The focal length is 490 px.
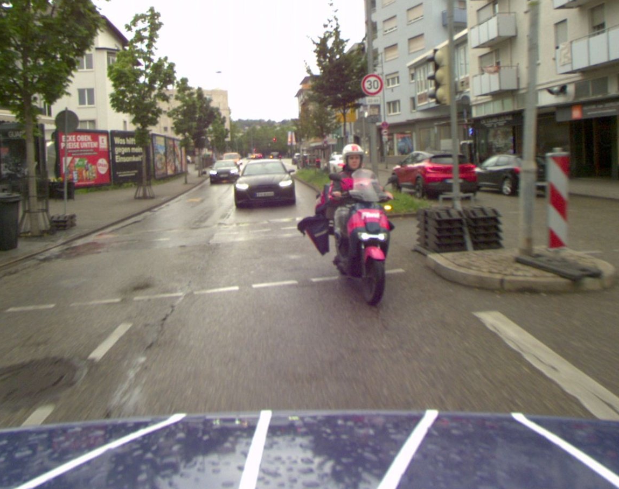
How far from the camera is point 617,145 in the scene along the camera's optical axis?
2006cm

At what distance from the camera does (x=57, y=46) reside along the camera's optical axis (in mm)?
9481

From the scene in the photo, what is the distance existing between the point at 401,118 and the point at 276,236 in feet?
133

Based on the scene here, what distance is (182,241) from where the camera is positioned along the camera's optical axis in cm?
1034

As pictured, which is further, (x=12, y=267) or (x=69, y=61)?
(x=69, y=61)

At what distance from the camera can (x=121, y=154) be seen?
81.5 feet

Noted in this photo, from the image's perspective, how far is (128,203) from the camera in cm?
1855

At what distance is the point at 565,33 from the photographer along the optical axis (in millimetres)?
21870

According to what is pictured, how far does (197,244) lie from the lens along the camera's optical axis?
32.6 feet

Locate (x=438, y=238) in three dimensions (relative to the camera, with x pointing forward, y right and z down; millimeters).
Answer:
(6927, 1701, -127)

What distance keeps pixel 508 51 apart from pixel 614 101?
1132cm

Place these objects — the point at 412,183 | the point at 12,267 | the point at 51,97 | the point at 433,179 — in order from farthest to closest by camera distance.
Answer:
the point at 412,183
the point at 433,179
the point at 51,97
the point at 12,267

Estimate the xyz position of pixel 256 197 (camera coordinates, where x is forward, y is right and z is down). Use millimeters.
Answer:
(14592, -1693, -1432)

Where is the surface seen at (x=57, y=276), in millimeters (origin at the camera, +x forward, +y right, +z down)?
(7542, -3993, 486)

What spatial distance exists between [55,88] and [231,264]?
6.03m

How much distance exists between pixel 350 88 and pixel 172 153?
20249mm

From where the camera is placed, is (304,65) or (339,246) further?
(304,65)

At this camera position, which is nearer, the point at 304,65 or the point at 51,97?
the point at 51,97

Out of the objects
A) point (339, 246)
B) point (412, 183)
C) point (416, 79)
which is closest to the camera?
point (339, 246)

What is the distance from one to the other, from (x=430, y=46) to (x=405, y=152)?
14088 mm

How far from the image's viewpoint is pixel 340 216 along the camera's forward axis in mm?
6127

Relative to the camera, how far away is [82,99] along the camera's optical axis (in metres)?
53.4

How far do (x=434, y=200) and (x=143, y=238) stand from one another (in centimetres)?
863
